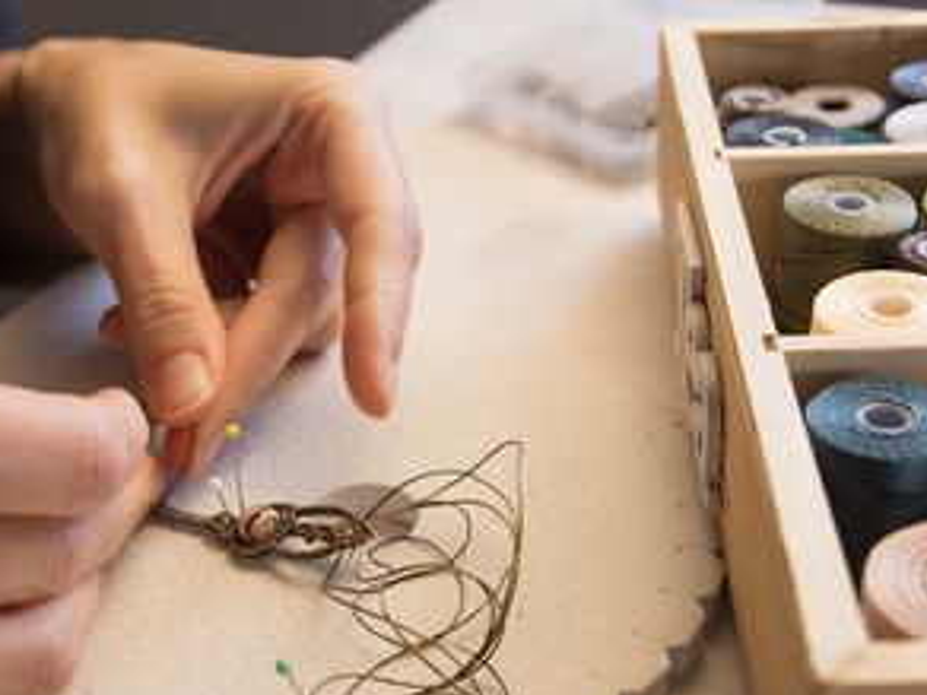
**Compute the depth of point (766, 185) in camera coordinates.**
18.9 inches.

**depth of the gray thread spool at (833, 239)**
17.9 inches.

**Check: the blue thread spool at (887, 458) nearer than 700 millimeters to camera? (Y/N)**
Y.

